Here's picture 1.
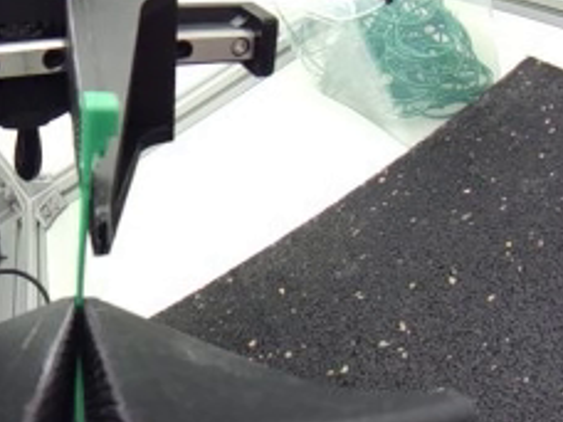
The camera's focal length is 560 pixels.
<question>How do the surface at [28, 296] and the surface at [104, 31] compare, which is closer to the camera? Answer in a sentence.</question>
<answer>Measured from the camera, the closer of the surface at [28, 296] and the surface at [104, 31] is the surface at [104, 31].</answer>
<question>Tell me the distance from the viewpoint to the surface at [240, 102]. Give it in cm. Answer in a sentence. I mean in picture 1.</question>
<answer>The camera is separated from the surface at [240, 102] by 79.9 cm.</answer>
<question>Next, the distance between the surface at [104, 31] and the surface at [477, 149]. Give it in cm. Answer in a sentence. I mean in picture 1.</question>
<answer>The segment joining the surface at [104, 31] and the surface at [477, 149] has a length of 43.2 cm.</answer>
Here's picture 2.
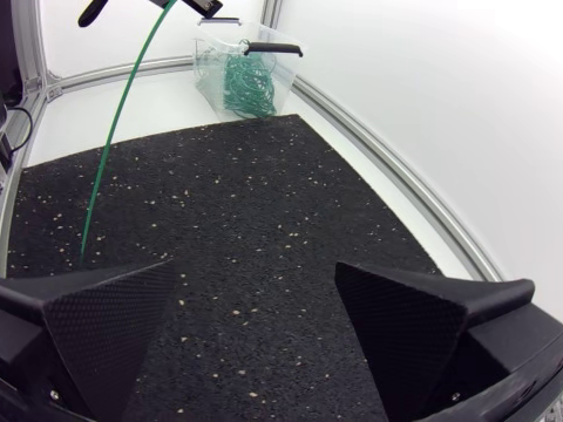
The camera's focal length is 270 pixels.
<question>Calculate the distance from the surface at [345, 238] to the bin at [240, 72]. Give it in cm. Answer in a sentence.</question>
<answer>Taking depth into account, the surface at [345, 238] and the bin at [240, 72] are 34.8 cm apart.</answer>
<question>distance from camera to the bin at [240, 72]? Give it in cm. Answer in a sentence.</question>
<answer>The distance from the camera to the bin at [240, 72] comes out to 44.5 cm.</answer>
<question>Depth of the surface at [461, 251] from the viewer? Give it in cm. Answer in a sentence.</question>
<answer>The image puts the surface at [461, 251] at a depth of 40.7 cm.</answer>
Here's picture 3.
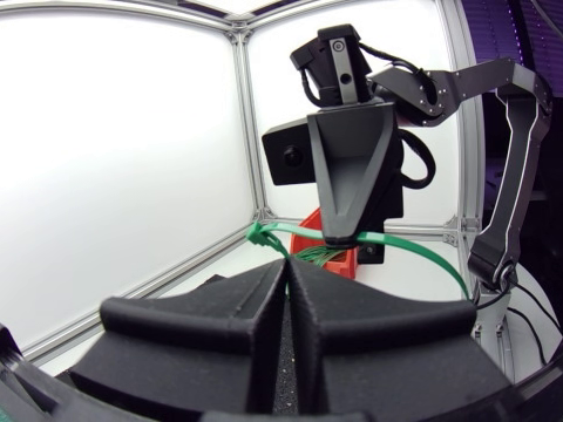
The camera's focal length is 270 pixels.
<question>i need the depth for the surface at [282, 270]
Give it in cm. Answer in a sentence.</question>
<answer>Along the camera's viewing axis, the surface at [282, 270] is 9.0 cm out.</answer>
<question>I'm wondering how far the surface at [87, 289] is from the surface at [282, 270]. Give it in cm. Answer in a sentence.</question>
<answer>The surface at [282, 270] and the surface at [87, 289] are 63.1 cm apart.</answer>
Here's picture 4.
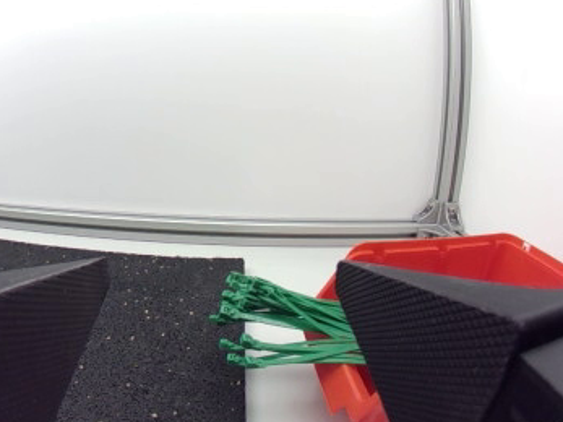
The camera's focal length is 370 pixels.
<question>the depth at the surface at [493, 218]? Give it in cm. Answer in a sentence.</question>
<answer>From the viewpoint of this photo, the surface at [493, 218] is 52.6 cm away.</answer>
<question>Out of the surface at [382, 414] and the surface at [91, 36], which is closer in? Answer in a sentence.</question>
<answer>Comparing the surface at [382, 414] and the surface at [91, 36], the smaller distance from the camera belongs to the surface at [382, 414].</answer>
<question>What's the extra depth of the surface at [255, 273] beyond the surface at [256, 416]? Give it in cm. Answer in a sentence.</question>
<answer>The distance from the camera to the surface at [255, 273] exceeds that to the surface at [256, 416] by 25.3 cm.</answer>
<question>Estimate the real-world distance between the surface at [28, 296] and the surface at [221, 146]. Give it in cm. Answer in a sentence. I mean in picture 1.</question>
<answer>Taking depth into account, the surface at [28, 296] and the surface at [221, 146] are 31.0 cm apart.</answer>
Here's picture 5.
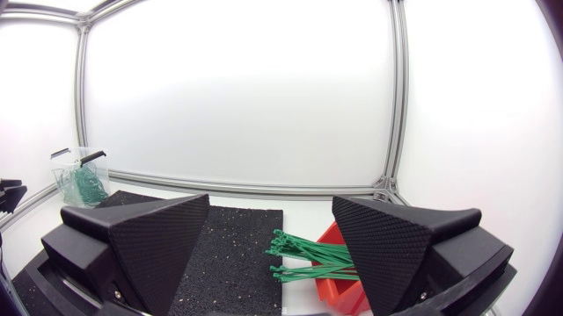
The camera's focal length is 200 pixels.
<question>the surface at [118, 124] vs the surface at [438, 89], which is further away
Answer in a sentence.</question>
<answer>Of the two, the surface at [118, 124] and the surface at [438, 89], the farther is the surface at [118, 124].</answer>
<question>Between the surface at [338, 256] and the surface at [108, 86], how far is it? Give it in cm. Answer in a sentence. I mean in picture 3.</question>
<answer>The surface at [338, 256] lies at a distance from the surface at [108, 86] of about 71.4 cm.</answer>
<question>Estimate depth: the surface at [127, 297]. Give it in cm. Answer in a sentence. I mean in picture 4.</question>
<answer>From the look of it, the surface at [127, 297] is 40.1 cm from the camera.</answer>
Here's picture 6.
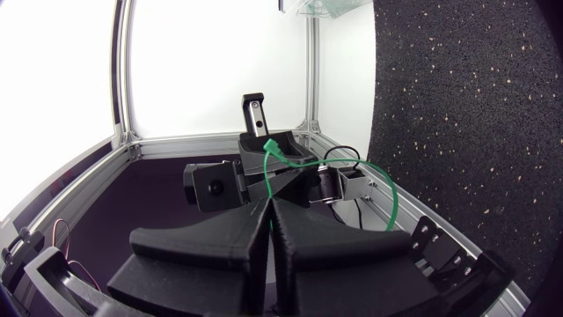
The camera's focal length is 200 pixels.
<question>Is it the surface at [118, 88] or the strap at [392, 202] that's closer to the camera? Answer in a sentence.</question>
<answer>When the surface at [118, 88] and the strap at [392, 202] are compared by distance to the camera, the closer is the strap at [392, 202].</answer>
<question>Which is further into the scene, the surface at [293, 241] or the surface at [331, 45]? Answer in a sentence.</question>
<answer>Comparing the surface at [293, 241] with the surface at [331, 45], the object at greater depth is the surface at [331, 45].</answer>
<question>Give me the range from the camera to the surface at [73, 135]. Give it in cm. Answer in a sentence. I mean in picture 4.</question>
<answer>The depth at the surface at [73, 135] is 57.1 cm.</answer>
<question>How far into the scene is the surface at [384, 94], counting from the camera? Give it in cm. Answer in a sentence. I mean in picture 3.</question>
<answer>The z-distance from the camera to the surface at [384, 94] is 21.0 cm.</answer>
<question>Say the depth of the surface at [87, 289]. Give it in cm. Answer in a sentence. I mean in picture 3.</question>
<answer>The camera is separated from the surface at [87, 289] by 48.8 cm.</answer>
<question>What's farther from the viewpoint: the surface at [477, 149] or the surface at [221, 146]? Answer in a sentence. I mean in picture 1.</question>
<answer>Of the pair the surface at [477, 149] and the surface at [221, 146], the one farther out is the surface at [221, 146].</answer>
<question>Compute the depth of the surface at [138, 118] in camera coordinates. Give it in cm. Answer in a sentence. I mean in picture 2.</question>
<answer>The surface at [138, 118] lies at roughly 47.9 cm from the camera.</answer>
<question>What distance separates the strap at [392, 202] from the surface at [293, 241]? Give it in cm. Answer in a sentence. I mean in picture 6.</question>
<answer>The distance of the strap at [392, 202] from the surface at [293, 241] is about 38.7 cm.</answer>
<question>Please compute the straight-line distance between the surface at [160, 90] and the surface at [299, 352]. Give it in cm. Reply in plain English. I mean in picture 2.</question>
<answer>Straight-line distance, the surface at [160, 90] to the surface at [299, 352]: 64.2 cm.</answer>
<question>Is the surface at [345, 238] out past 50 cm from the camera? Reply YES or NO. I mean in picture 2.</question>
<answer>NO</answer>
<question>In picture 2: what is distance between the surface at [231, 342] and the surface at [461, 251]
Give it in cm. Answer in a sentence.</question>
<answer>The distance of the surface at [231, 342] from the surface at [461, 251] is about 41.8 cm.</answer>
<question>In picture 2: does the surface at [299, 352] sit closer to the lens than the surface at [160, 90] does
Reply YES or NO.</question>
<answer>YES</answer>
